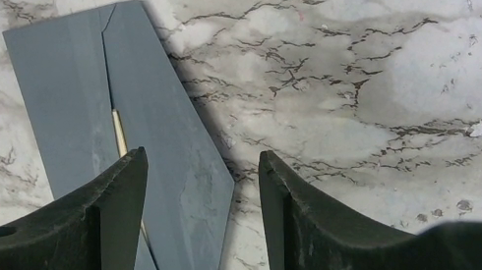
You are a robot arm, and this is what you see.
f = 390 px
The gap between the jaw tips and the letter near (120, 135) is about one hundred twenty-two millimetres.
